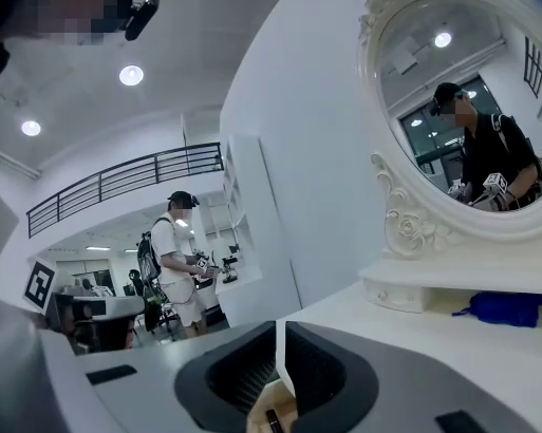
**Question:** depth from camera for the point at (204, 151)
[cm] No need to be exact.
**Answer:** Estimated at 367 centimetres.

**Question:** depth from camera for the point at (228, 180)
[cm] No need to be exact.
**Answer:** Estimated at 178 centimetres.

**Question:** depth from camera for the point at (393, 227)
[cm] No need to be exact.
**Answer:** Estimated at 39 centimetres.

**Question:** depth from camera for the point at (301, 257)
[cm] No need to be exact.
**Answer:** Estimated at 103 centimetres.

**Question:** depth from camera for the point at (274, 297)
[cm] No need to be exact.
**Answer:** Estimated at 110 centimetres.

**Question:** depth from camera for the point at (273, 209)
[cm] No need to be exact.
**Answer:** Estimated at 125 centimetres.

